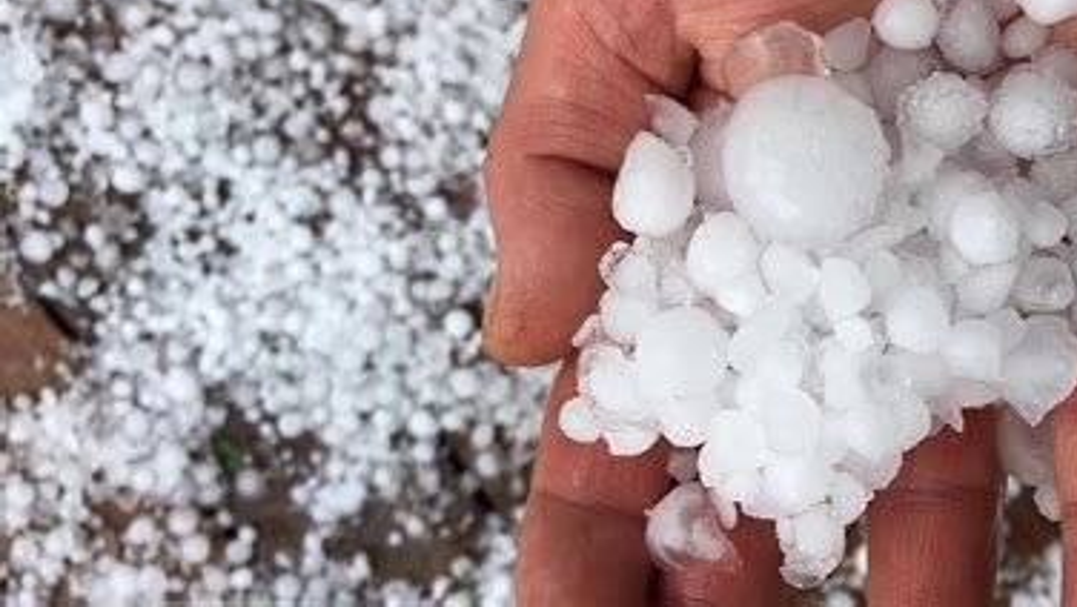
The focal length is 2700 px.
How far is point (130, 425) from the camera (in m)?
0.48
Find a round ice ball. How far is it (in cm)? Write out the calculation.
Location: (803, 161)
Endpoints: (760, 84), (846, 236)
Size in pixels = sqrt((846 - 760)^2 + (236 - 84)^2) = 175 px
Real size: about 2.4 cm
Distance = focal length * real size / size in pixels = 2700 * 2.4 / 175 = 37.0 cm
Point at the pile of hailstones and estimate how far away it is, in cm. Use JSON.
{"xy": [857, 259], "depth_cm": 36.9}
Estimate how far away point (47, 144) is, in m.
0.49
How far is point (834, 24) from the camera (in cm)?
39.6
